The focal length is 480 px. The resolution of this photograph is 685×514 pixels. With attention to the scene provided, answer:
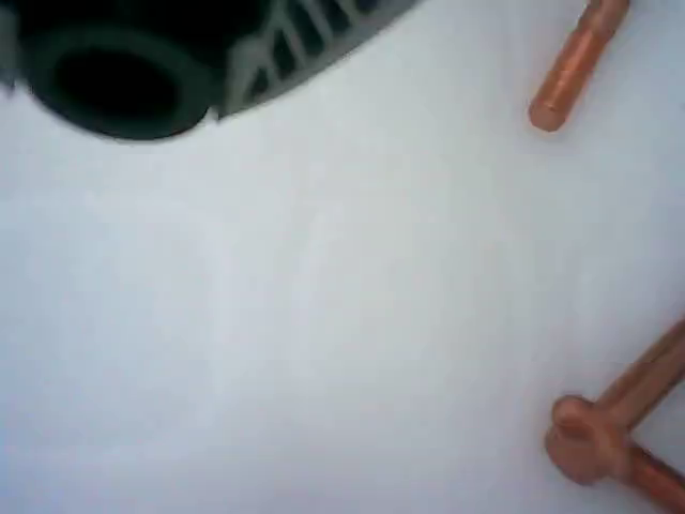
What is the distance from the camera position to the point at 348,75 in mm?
219

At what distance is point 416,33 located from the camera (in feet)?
0.697

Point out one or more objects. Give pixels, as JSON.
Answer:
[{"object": "sleeve", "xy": [106, 80]}]
